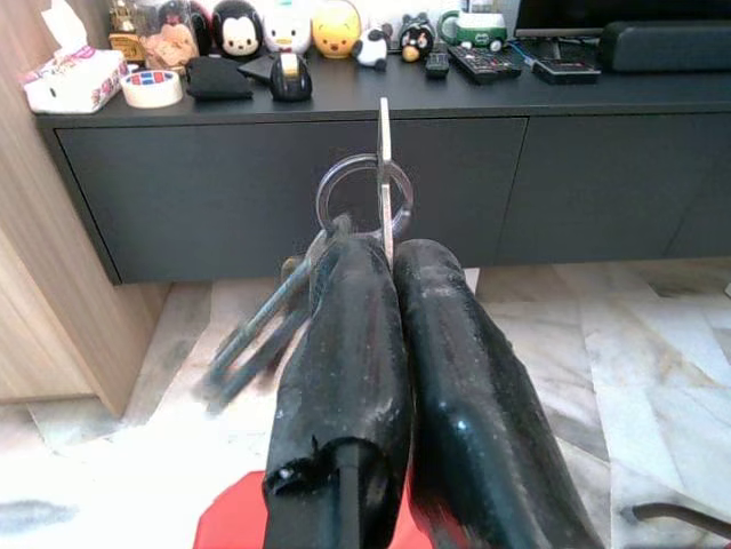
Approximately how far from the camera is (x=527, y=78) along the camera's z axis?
2.839 ft

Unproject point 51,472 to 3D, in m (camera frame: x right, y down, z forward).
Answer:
(-0.575, 0.383, 0.852)

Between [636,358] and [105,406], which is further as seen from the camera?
[636,358]

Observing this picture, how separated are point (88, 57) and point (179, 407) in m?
0.676

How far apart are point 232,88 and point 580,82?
63.6 centimetres

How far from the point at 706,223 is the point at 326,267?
3.701ft

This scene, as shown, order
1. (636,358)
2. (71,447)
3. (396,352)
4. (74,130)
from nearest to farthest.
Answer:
1. (396,352)
2. (74,130)
3. (71,447)
4. (636,358)

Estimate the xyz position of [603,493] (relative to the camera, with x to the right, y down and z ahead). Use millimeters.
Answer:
(441, 409, 819)

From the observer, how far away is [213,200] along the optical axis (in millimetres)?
828

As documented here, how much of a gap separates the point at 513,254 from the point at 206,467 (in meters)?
0.738

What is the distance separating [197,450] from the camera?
88.9 cm

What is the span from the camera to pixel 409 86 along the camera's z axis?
832 mm

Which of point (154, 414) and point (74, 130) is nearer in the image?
point (74, 130)

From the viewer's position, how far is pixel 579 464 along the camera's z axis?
0.857 m

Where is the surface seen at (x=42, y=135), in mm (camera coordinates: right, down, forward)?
(-506, -210, 728)

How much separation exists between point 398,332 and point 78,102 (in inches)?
32.58

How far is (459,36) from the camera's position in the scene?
39.99 inches

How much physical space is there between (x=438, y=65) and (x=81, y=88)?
24.05 inches

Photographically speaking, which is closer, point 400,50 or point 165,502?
point 165,502

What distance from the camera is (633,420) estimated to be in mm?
924

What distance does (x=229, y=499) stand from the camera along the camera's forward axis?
379 millimetres

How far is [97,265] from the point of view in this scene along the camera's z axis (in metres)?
0.879

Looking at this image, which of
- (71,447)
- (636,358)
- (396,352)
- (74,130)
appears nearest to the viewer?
(396,352)
